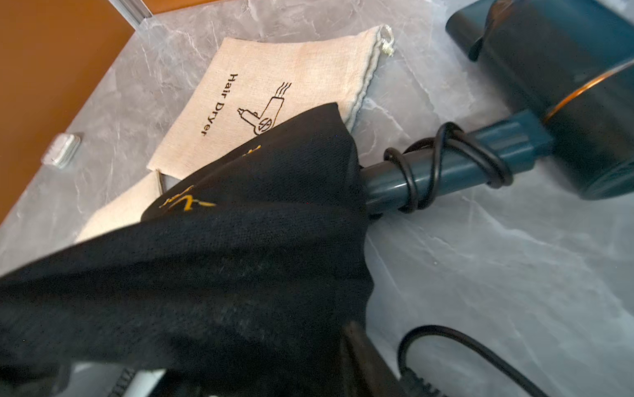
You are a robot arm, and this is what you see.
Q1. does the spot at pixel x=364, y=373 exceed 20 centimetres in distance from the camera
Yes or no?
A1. No.

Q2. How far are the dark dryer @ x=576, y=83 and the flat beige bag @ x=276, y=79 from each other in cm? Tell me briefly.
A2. approx 25.7 centimetres

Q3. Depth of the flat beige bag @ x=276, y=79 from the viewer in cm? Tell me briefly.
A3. 32.5 centimetres from the camera.

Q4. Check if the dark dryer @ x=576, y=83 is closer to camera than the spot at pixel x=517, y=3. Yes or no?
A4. Yes.

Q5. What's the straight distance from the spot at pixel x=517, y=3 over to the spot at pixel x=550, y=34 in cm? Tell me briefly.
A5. Somewhere around 4.2 centimetres.

